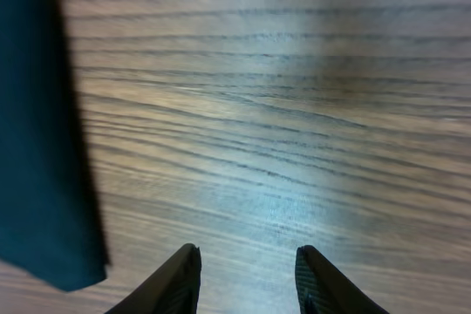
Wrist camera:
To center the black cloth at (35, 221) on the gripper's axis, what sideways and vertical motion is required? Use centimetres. Left: 12.9 cm; down: 3.7 cm
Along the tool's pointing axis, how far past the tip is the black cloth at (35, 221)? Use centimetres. ~6.6 cm
